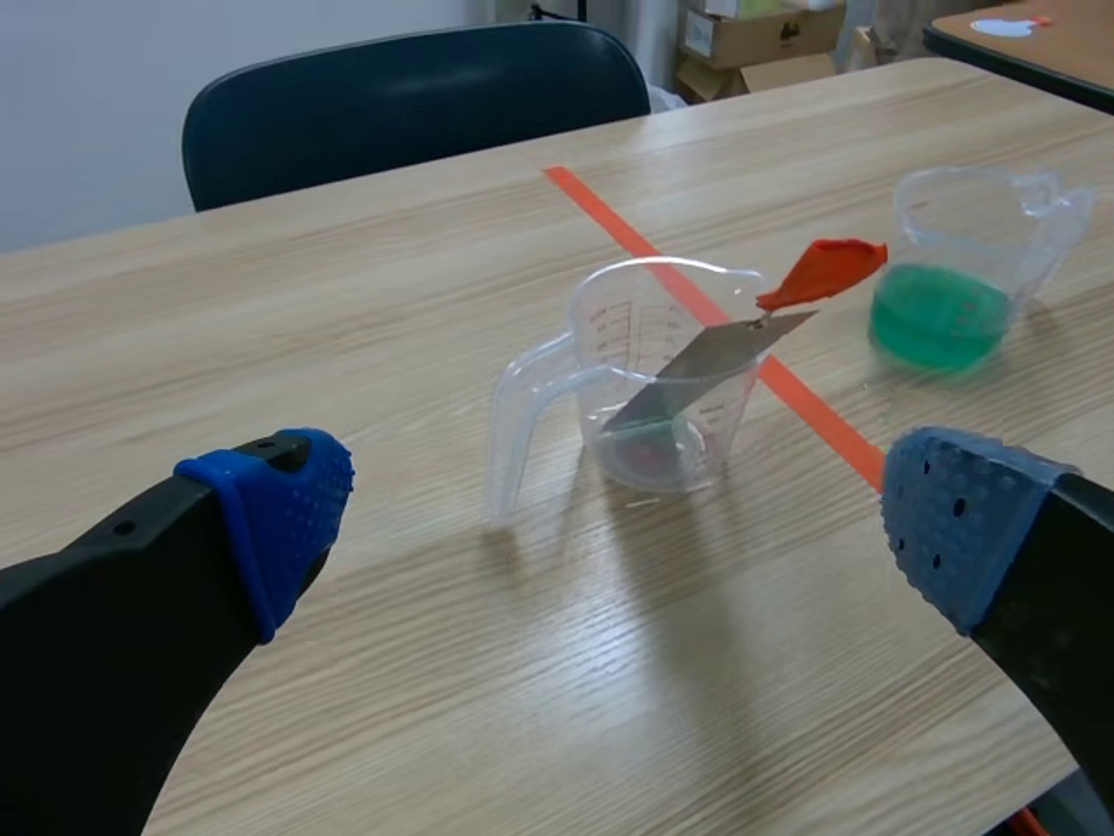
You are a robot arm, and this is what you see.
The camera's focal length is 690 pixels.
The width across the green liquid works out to 73 mm.
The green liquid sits 377 mm from the camera.
